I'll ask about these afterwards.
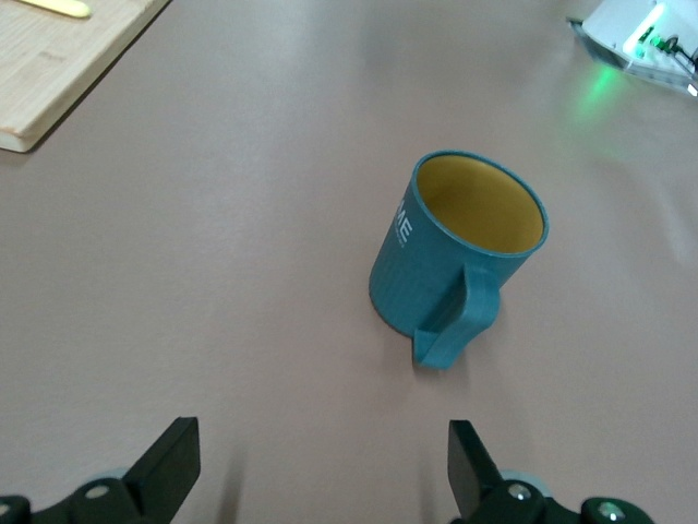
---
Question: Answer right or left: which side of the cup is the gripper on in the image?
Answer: left

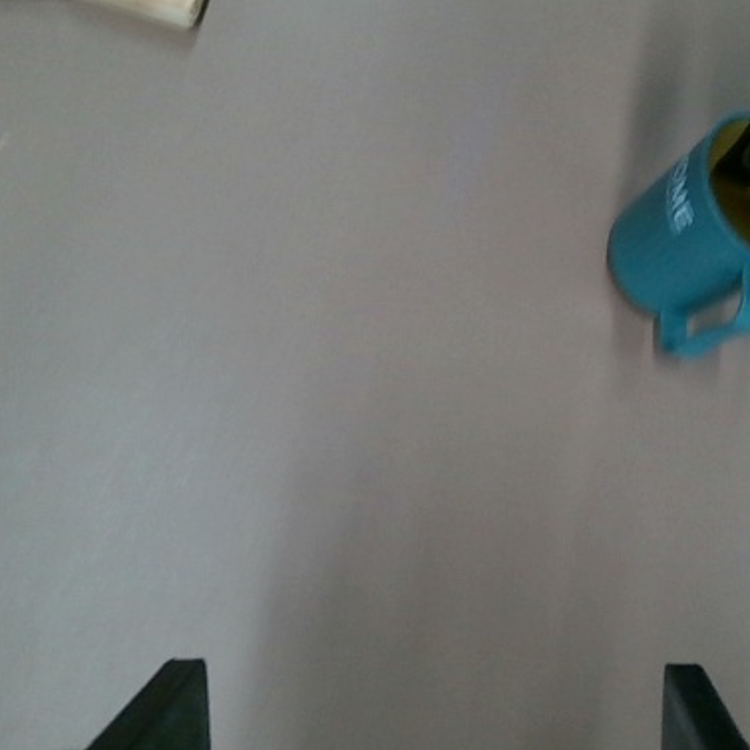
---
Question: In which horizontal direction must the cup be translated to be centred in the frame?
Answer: left

